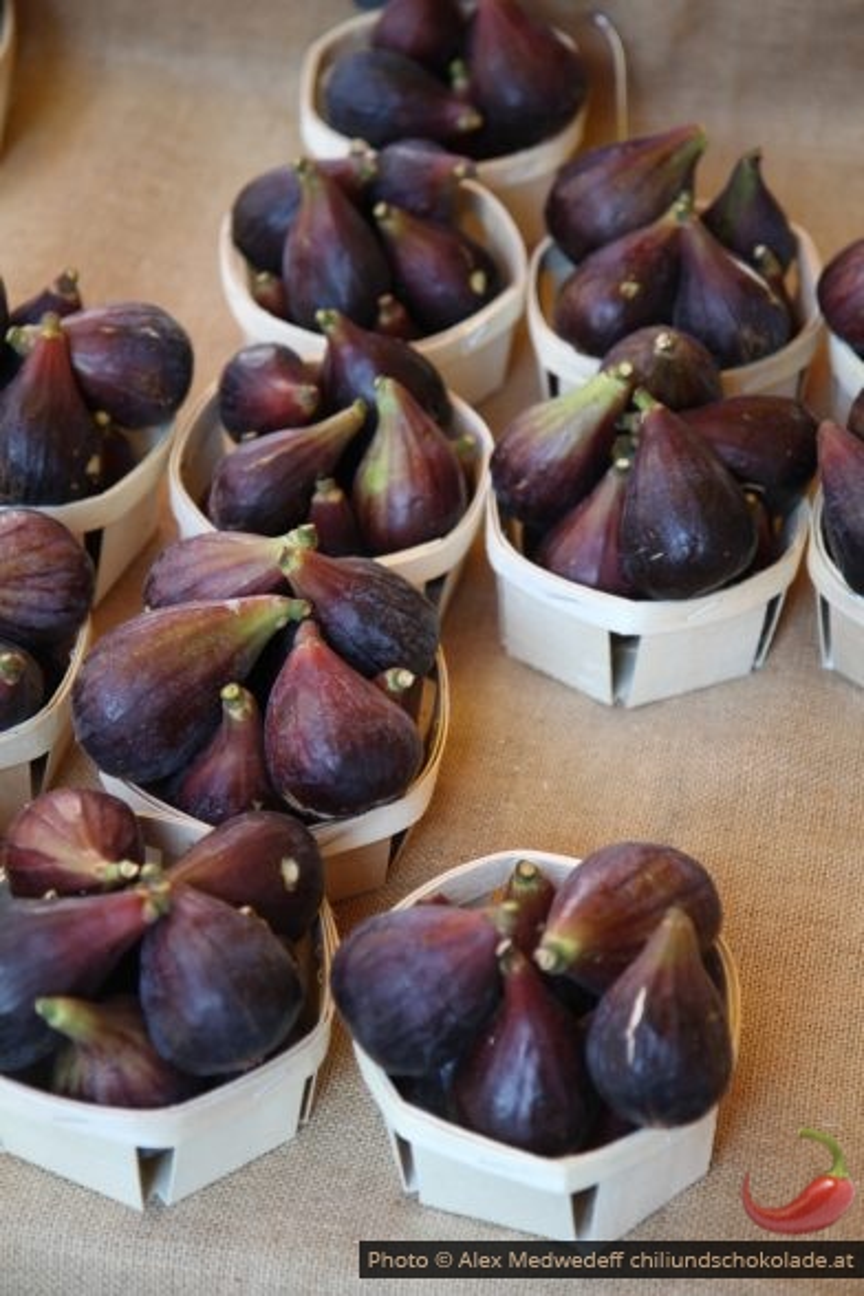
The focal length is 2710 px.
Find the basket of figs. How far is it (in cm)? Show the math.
Pixel: (547, 1037)
Opposite edges: (402, 1178), (710, 878)
Apparent size = √((710 − 402)² + (1178 − 878)²) = 430 px
Physical size ≈ 13.0 cm
Depth = focal length × physical size ÷ apparent size = 2710 × 13.0 ÷ 430 = 81.9 cm
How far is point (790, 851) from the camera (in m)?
0.978
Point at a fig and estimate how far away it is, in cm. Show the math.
Pixel: (168, 682)
Opposite edges: (87, 752), (281, 596)
Apparent size = √((281 − 87)² + (752 − 596)²) = 249 px
Physical size ≈ 8.4 cm
Depth = focal length × physical size ÷ apparent size = 2710 × 8.4 ÷ 249 = 91.4 cm
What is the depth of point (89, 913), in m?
0.824
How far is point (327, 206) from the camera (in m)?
1.090
